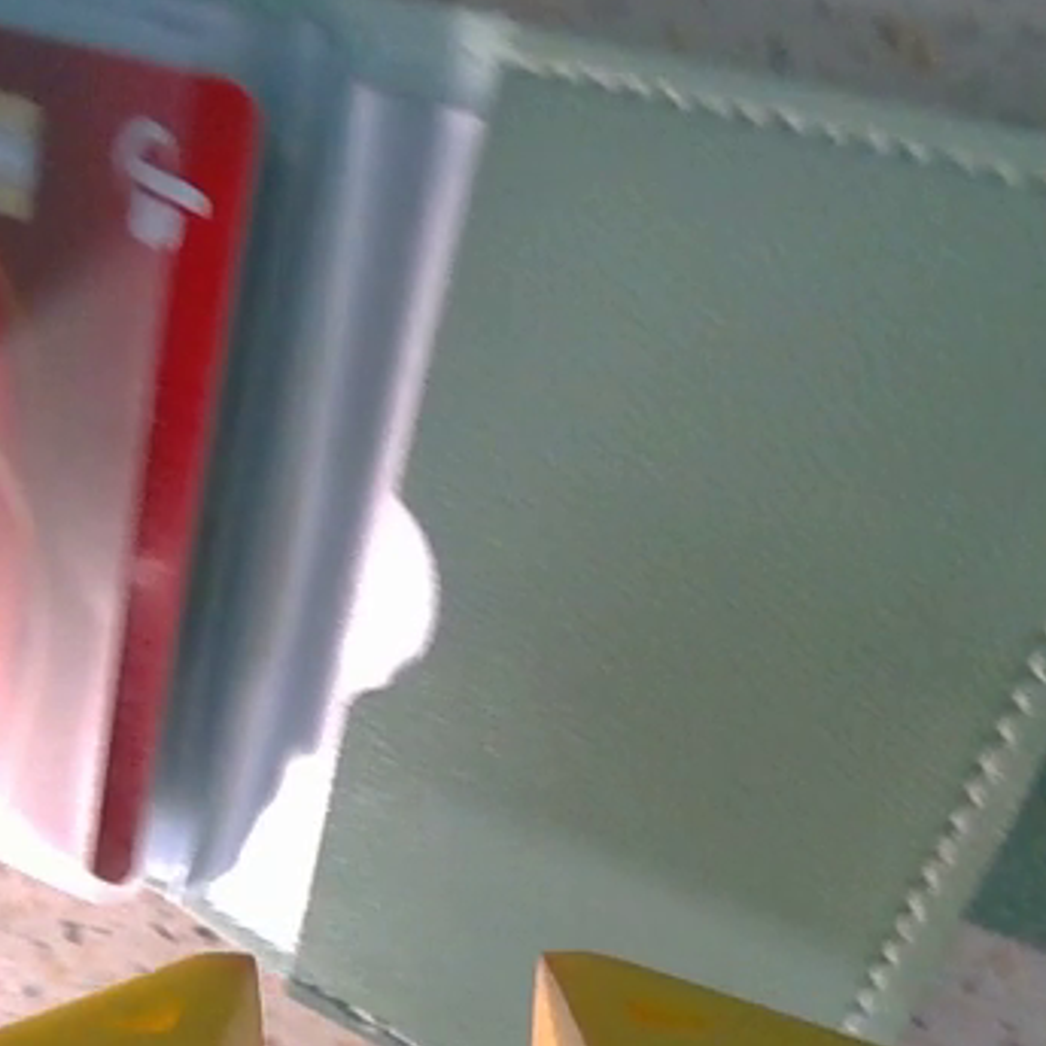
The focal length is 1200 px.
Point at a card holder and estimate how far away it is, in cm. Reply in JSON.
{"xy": [789, 408], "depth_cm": 10.2}
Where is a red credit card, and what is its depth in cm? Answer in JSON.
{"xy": [13, 223], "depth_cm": 11.3}
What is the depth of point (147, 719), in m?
0.125
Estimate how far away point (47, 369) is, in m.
0.116
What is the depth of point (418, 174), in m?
0.112
